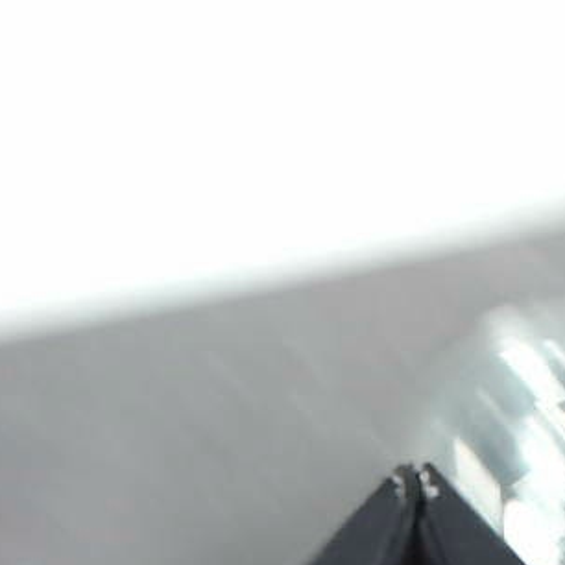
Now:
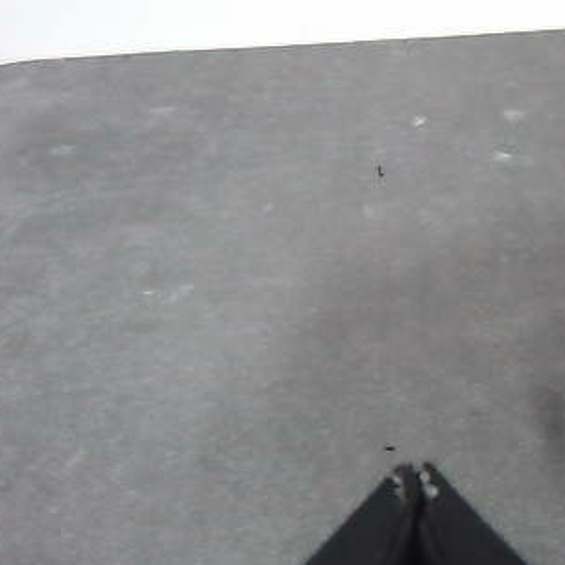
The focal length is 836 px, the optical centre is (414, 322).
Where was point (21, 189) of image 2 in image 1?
out of view
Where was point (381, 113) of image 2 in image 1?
[201, 380]
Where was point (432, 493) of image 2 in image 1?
on the gripper
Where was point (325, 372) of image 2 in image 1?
out of view
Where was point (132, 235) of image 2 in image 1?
[3, 558]
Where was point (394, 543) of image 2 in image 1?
on the gripper
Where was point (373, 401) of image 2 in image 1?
out of view
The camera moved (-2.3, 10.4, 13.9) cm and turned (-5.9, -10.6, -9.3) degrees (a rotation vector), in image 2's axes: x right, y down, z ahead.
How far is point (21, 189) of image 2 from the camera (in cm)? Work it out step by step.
Same point in image 1: out of view, so can't triangulate
Depth ≈ 51.0 cm
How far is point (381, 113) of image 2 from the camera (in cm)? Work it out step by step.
Same point in image 1: (201, 380)
Lens distortion: small
Without the rotation = (201, 380) rotated by (5.9, 10.6, 9.3) degrees = (360, 272)
Parallax in y = 272 − 113 = 159 px
Pixels from centre = 272 − 322 = -50 px
Depth = (focal length × move down − pixels from centre × move ahead) / parallax = (836 × 10.4 − (-50) × 13.9) / 159 = (8694.4 − (-695)) / 159 = 9389.4 / 159 = 59.1 cm
